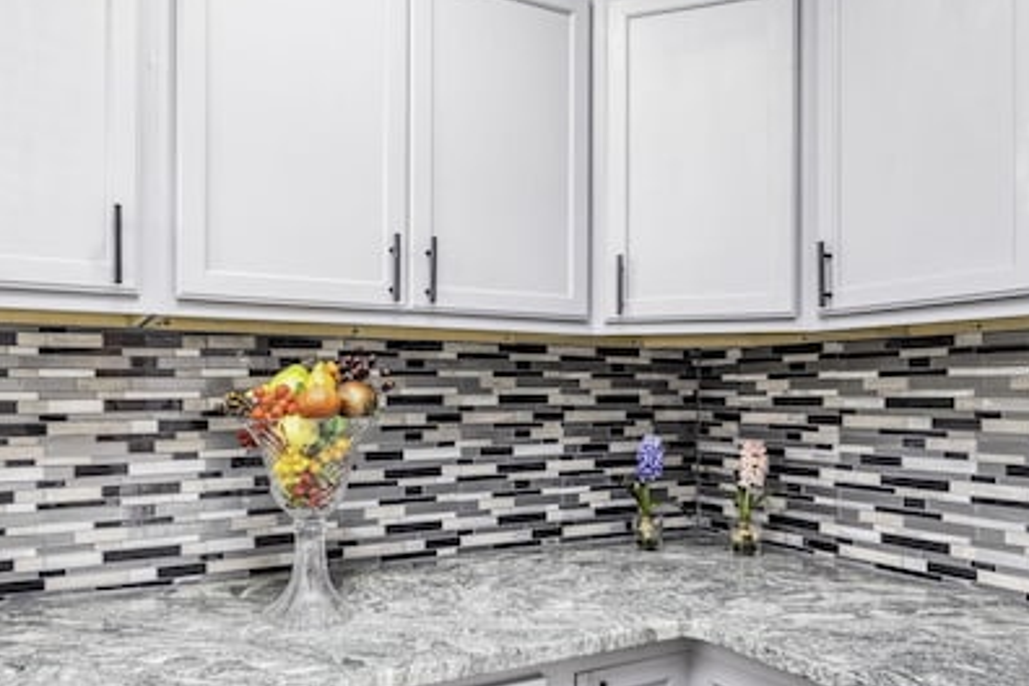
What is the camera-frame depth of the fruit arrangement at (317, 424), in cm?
143.4
